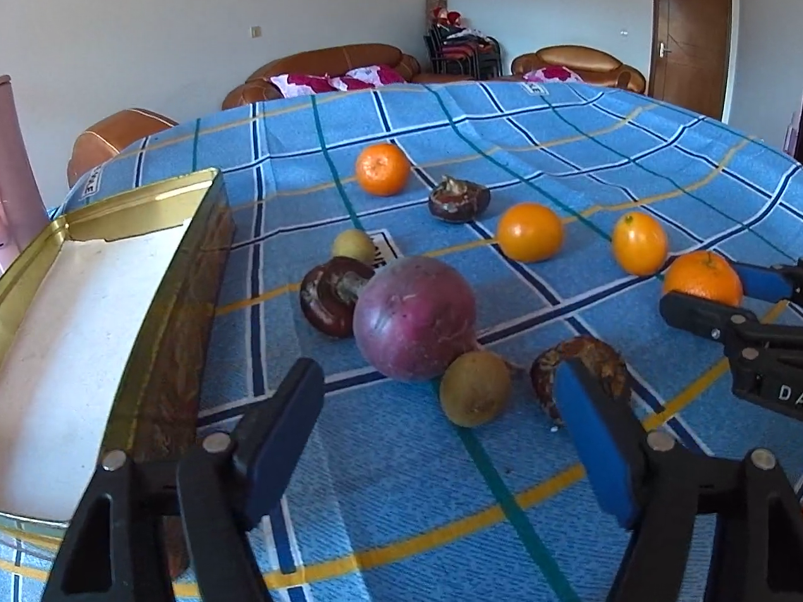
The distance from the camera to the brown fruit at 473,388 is 13.3 cm.
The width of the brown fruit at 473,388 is 2.6 cm.
